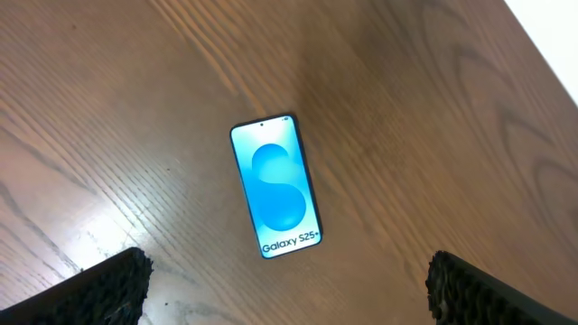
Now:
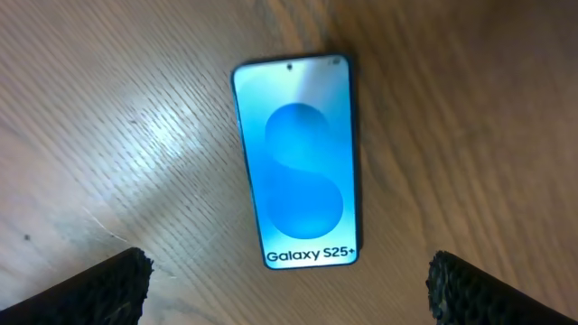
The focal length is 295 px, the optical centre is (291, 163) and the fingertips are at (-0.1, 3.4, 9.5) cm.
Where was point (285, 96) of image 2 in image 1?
[262, 140]
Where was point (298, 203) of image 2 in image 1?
[278, 205]
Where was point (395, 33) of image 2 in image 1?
[313, 101]
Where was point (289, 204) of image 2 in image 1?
[272, 207]
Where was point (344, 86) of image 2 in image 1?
[292, 131]
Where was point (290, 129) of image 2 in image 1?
[267, 159]
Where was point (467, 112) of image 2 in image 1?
[361, 138]
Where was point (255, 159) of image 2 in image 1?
[248, 181]
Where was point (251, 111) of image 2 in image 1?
[243, 151]
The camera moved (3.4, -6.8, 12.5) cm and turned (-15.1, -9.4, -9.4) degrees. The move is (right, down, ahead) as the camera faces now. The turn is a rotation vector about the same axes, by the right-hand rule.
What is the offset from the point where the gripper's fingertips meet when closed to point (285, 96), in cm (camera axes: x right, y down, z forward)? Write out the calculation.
Match in image 1: (262, 140)
Lens distortion: small
Corrected for the turn = (262, 140) rotated by (15.1, 9.4, 9.4) degrees = (321, 58)
Parallax in y = 58 - 96 = -38 px
Pixels from centre = 58 - 163 = -105 px
Depth = (focal length · move down - pixels from centre · move ahead) / parallax = (295 · (-6.8) - (-105) · 12.5) / (-38) = (-2006 - (-1312.5)) / (-38) = -693.5 / (-38) = 18.2 cm
Right of the camera = (x - centre x) · depth / focal length = (285 - 291) · 18.2 / 295 = -0.4 cm
Down from the camera = (y - centre y) · depth / focal length = (96 - 163) · 18.2 / 295 = -4.1 cm
From the fingertips = (right, down, depth) - fingertips = (-0.4, -4.1, 18.2) - (-0.1, 3.4, 9.5) = (-0.3, -7.5, 8.7) cm
Would the fingertips close on that exact spot? no
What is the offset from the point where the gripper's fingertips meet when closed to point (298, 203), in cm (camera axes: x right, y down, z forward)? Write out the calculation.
Match in image 1: (278, 205)
Lens distortion: small
Corrected for the turn = (278, 205) rotated by (15.1, 9.4, 9.4) degrees = (326, 128)
Parallax in y = 128 - 203 = -75 px
Pixels from centre = 128 - 163 = -35 px
Depth = (focal length · move down - pixels from centre · move ahead) / parallax = (295 · (-6.8) - (-35) · 12.5) / (-75) = (-2006 - (-437.5)) / (-75) = -1568.5 / (-75) = 20.9 cm
Right of the camera = (x - centre x) · depth / focal length = (298 - 291) · 20.9 / 295 = 0.5 cm
Down from the camera = (y - centre y) · depth / focal length = (203 - 163) · 20.9 / 295 = 2.8 cm
From the fingertips = (right, down, depth) - fingertips = (0.5, 2.8, 20.9) - (-0.1, 3.4, 9.5) = (0.6, -0.6, 11.4) cm
Would the fingertips close on that exact spot? no
